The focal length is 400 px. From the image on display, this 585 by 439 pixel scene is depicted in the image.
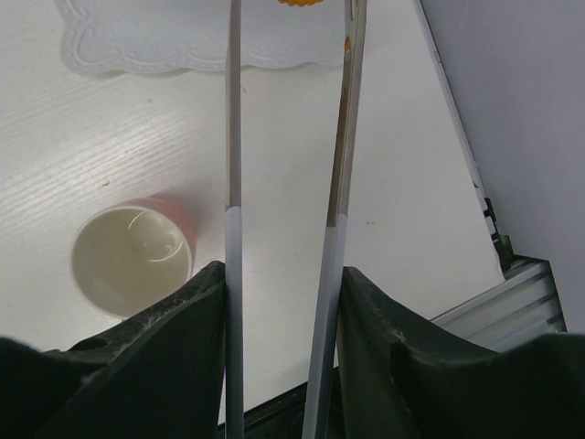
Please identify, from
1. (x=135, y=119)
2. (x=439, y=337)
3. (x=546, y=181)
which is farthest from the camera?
(x=546, y=181)

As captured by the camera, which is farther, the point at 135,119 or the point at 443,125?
the point at 443,125

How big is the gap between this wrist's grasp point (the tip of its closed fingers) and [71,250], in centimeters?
18.1

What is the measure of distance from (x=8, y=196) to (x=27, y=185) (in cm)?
1.9

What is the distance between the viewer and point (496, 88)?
38.8 cm

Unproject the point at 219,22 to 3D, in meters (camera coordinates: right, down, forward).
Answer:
(-0.064, -0.173, 0.343)

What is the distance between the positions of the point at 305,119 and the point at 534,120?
0.699 feet

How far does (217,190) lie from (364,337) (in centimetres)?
30.3

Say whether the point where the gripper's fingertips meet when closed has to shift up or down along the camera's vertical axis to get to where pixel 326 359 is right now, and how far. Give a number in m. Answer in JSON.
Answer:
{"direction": "down", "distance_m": 0.028}

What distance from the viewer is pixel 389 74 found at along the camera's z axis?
0.38 meters

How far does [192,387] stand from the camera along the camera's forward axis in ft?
0.28

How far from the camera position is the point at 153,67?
0.34 meters

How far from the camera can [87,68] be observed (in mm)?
334

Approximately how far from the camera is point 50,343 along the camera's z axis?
0.37 m

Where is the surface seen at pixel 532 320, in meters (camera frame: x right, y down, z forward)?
(0.277, 0.117, 0.454)

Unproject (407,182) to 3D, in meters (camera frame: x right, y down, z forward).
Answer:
(0.117, -0.038, 0.403)

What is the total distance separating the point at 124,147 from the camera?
35.3cm

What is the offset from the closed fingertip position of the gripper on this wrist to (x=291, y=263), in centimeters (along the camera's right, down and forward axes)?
(0.2, 2.7, 24.7)

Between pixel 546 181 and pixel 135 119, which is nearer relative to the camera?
pixel 135 119

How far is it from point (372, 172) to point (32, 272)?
0.34 m

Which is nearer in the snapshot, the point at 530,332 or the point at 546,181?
the point at 546,181

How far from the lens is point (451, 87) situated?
43.7 centimetres

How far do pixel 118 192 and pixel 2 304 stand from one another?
149 mm

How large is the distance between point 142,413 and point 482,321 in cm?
45.6

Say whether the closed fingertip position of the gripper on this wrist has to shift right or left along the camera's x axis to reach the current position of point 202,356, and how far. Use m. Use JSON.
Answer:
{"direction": "left", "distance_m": 0.018}

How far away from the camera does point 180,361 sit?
7.6cm

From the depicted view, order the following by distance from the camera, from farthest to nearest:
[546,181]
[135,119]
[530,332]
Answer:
[530,332] → [546,181] → [135,119]
